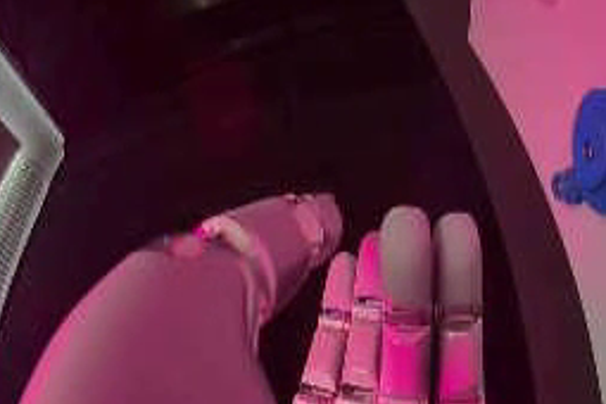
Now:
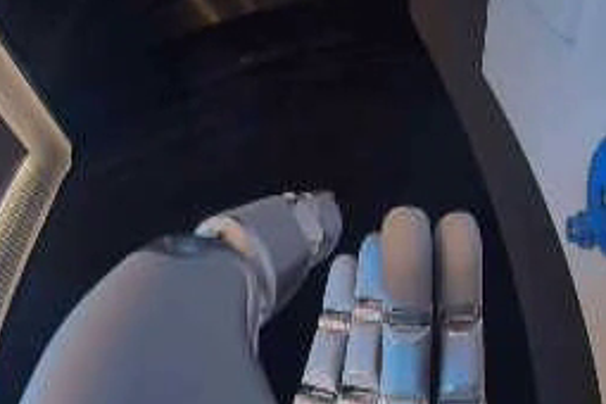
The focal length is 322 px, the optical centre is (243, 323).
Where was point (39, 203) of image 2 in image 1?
[32, 195]
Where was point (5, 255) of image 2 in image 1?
[1, 249]
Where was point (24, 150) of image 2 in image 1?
[17, 143]
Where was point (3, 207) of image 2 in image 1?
out of view
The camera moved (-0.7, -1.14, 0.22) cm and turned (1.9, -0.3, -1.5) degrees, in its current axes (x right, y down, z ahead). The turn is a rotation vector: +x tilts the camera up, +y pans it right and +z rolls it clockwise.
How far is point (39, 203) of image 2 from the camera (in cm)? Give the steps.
Same point in image 1: (32, 195)
Lens distortion: too large to triangulate
Depth by eye ≈ 153.8 cm
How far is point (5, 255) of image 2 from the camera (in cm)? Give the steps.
Same point in image 1: (1, 249)
Lens distortion: too large to triangulate
Depth by eye ≈ 136.8 cm
